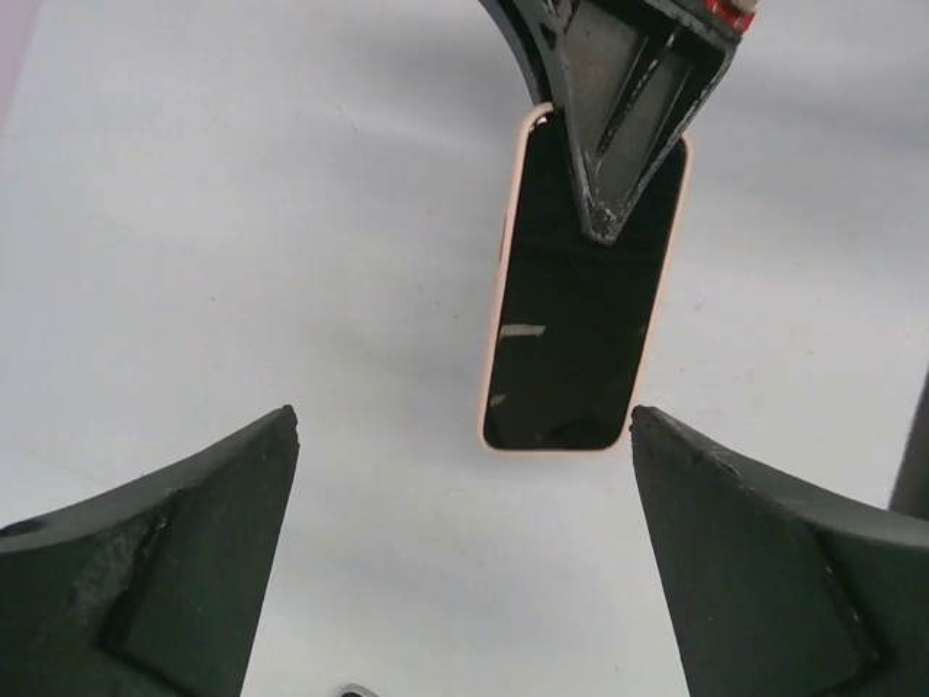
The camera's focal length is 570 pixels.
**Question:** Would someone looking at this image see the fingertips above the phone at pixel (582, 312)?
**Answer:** No.

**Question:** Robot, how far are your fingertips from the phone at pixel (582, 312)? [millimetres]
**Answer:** I'd put it at 106 mm.

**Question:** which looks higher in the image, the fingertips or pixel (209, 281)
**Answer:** In the image, pixel (209, 281) appears higher than the fingertips.

